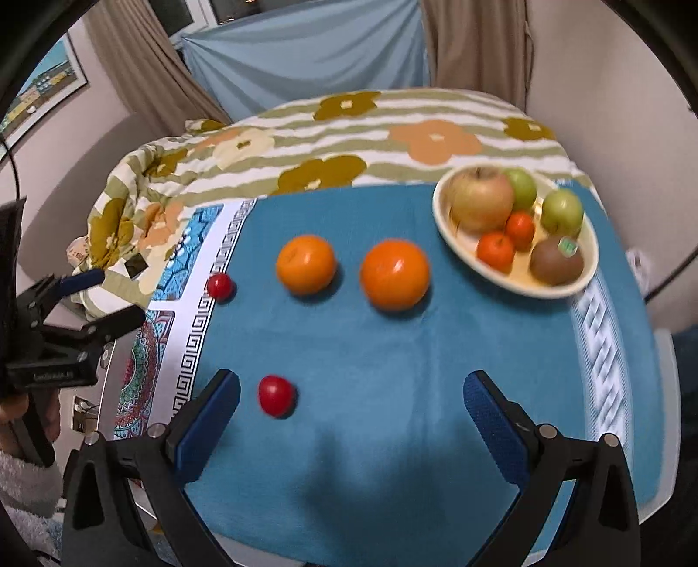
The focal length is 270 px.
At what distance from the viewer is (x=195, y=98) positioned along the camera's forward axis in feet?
3.384

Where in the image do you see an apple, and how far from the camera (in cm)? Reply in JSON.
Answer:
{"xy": [480, 199], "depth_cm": 21.7}

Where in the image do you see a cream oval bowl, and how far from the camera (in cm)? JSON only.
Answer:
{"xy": [445, 218], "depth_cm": 25.7}

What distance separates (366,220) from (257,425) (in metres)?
0.251

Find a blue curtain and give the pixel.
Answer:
[306, 57]

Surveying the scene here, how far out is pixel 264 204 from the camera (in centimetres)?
36.5

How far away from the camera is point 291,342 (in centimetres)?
24.6

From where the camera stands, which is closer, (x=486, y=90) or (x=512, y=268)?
(x=512, y=268)

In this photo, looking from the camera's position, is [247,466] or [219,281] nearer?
[247,466]

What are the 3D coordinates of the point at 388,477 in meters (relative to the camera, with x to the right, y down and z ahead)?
(0.029, 0.138, 0.171)

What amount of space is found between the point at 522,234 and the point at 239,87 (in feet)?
5.468

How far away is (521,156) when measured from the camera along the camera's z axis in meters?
0.591

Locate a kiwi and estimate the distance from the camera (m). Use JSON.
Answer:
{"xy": [555, 262], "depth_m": 0.195}

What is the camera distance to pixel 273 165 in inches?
30.31

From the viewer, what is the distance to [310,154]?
75.1 cm

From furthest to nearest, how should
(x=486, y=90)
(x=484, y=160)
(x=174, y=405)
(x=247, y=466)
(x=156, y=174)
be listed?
(x=486, y=90) > (x=156, y=174) > (x=484, y=160) > (x=174, y=405) > (x=247, y=466)

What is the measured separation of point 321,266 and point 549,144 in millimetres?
888

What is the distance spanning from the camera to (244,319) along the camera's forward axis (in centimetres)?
26.8

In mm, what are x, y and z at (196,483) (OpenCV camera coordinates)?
(-150, 182, 182)

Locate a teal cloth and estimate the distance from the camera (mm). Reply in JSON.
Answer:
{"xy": [393, 393], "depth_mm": 206}

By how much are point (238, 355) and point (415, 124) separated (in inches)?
34.51

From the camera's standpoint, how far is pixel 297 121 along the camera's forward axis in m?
0.916

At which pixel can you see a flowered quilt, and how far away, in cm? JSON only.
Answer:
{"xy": [349, 131], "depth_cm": 78.0}
